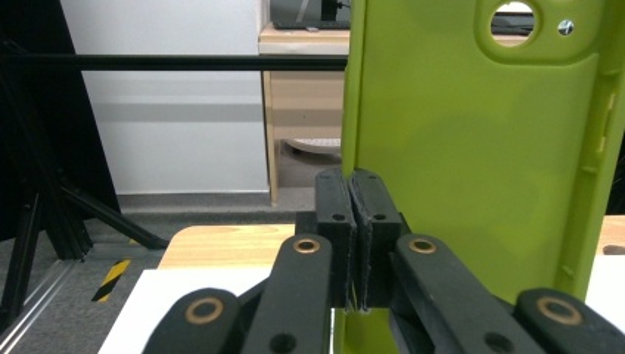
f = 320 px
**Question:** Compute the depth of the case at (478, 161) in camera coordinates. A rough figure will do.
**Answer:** The case at (478, 161) sits about 6 inches away.

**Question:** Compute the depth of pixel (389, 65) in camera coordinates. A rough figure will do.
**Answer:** Pixel (389, 65) sits about 5 inches away.

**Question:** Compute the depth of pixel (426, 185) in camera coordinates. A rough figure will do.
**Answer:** Pixel (426, 185) sits about 6 inches away.

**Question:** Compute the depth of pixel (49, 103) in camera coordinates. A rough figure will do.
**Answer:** Pixel (49, 103) sits about 39 inches away.

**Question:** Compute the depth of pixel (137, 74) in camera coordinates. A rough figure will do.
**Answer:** Pixel (137, 74) sits about 47 inches away.

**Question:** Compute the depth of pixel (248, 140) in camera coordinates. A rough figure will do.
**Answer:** Pixel (248, 140) sits about 53 inches away.

